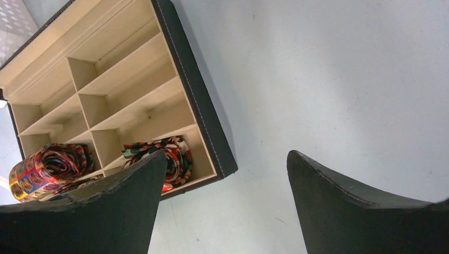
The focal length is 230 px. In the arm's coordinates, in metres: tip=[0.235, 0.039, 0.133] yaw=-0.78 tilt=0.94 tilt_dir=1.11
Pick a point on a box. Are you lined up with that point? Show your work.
Box: pixel (198, 100)
Where the gripper would land if it went straight down: (270, 141)
Offset right in the picture ≈ -0.072 m
Offset up in the picture ≈ 0.047 m
Picture right, in the arm's axes = (cos(yaw), sin(yaw)) = (cos(-0.78), sin(-0.78)) = (0.711, -0.703)
Picture up, in the arm's axes = (-sin(yaw), cos(yaw)) = (0.703, 0.711)
Move = offset right × picture right + offset up × picture up = -0.072 × (0.711, -0.703) + 0.047 × (0.703, 0.711) = (-0.018, 0.084) m
Target = tip + move = (0.235, 0.039) + (-0.018, 0.084) = (0.217, 0.123) m
Length of the move = √((-0.018)² + 0.084²) = 0.086 m
Lined up (within 0.02 m)? 0.086 ≥ 0.02, so no
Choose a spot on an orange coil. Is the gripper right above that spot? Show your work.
Orange coil: pixel (47, 166)
Where the gripper would land if it went straight down: (270, 141)
Offset right in the picture ≈ -0.271 m
Offset up in the picture ≈ -0.033 m
Picture right, in the arm's axes = (cos(yaw), sin(yaw)) = (cos(-0.78), sin(-0.78)) = (0.711, -0.703)
Picture up, in the arm's axes = (-sin(yaw), cos(yaw)) = (0.703, 0.711)
Move = offset right × picture right + offset up × picture up = -0.271 × (0.711, -0.703) + (-0.033) × (0.703, 0.711) = (-0.216, 0.167) m
Target = tip + move = (0.235, 0.039) + (-0.216, 0.167) = (0.019, 0.206) m
Length of the move = √((-0.216)² + 0.167²) = 0.273 m
Lined up (within 0.02 m)? 0.273 ≥ 0.02, so no
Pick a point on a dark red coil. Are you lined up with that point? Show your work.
Dark red coil: pixel (174, 155)
Where the gripper would land if it went straight down: (270, 141)
Offset right in the picture ≈ -0.110 m
Offset up in the picture ≈ -0.017 m
Picture right, in the arm's axes = (cos(yaw), sin(yaw)) = (cos(-0.78), sin(-0.78)) = (0.711, -0.703)
Picture up, in the arm's axes = (-sin(yaw), cos(yaw)) = (0.703, 0.711)
Move = offset right × picture right + offset up × picture up = -0.110 × (0.711, -0.703) + (-0.017) × (0.703, 0.711) = (-0.090, 0.065) m
Target = tip + move = (0.235, 0.039) + (-0.090, 0.065) = (0.145, 0.104) m
Length of the move = √((-0.090)² + 0.065²) = 0.111 m
Lined up (within 0.02 m)? 0.111 ≥ 0.02, so no
